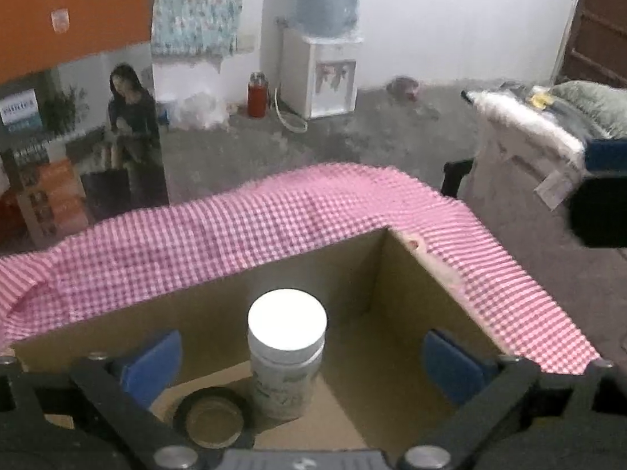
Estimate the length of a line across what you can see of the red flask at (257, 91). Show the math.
Physical span ≈ 19.1 cm
Endpoints: (257, 118), (258, 72)
Span in the image = √((258 - 257)² + (118 - 72)²) = 46 px
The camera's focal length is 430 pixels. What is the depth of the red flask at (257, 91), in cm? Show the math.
Distance = focal length · physical span / span in the image = 430 · 19.1 / 46 = 178.5 cm
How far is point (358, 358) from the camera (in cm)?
37.0
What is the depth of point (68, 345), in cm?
25.7
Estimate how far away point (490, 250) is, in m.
0.492
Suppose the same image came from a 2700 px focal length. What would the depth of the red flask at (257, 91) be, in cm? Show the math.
Distance = focal length · physical span / span in the image = 2700 · 19.1 / 46 = 1121.1 cm
